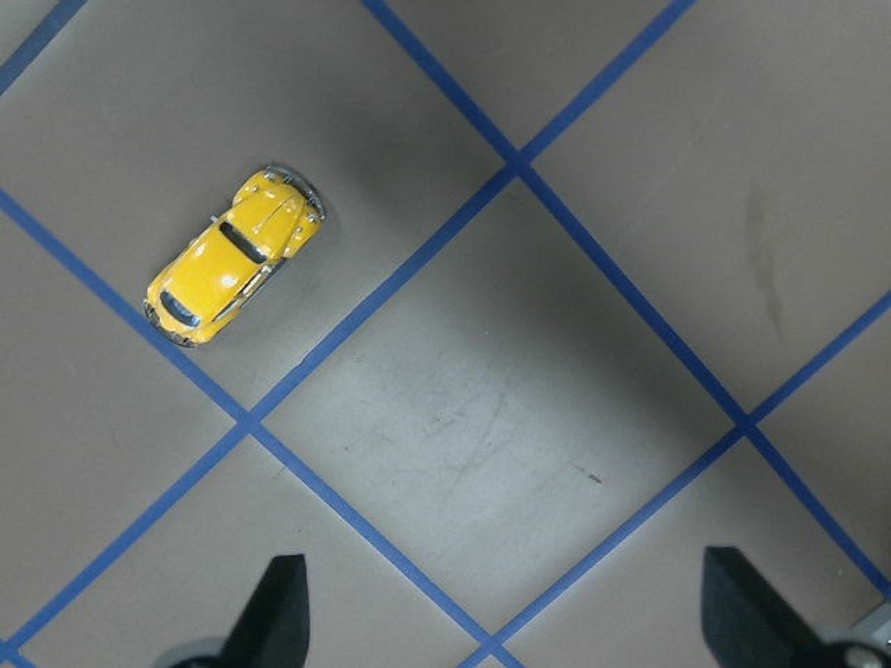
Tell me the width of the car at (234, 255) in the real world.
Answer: Somewhere near 45 millimetres.
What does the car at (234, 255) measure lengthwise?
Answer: It's 122 millimetres long.
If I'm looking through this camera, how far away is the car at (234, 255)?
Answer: Looks like 362 millimetres.
